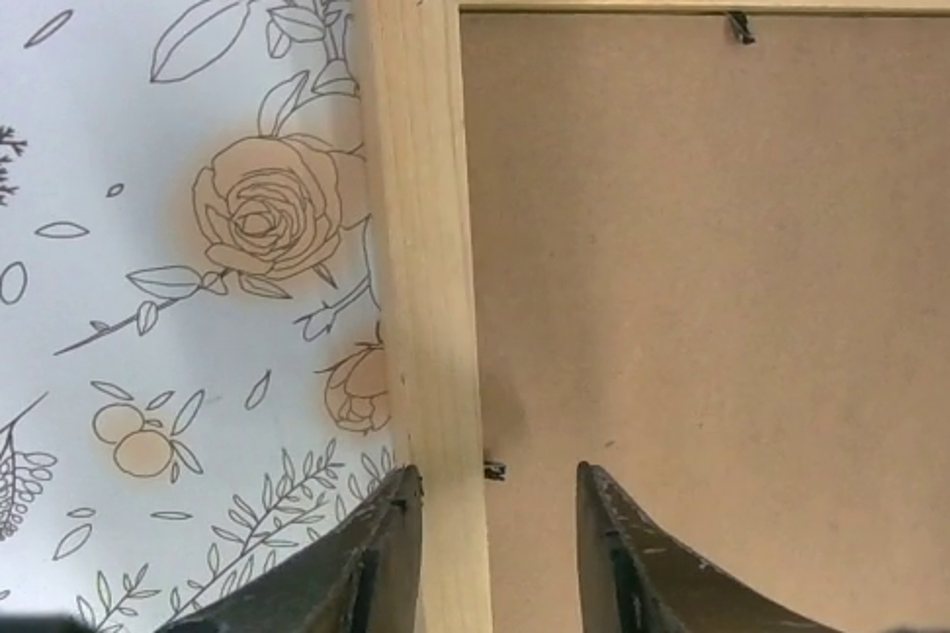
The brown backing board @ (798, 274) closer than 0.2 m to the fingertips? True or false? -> True
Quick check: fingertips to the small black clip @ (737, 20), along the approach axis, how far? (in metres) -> 0.079
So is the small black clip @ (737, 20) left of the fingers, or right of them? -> right
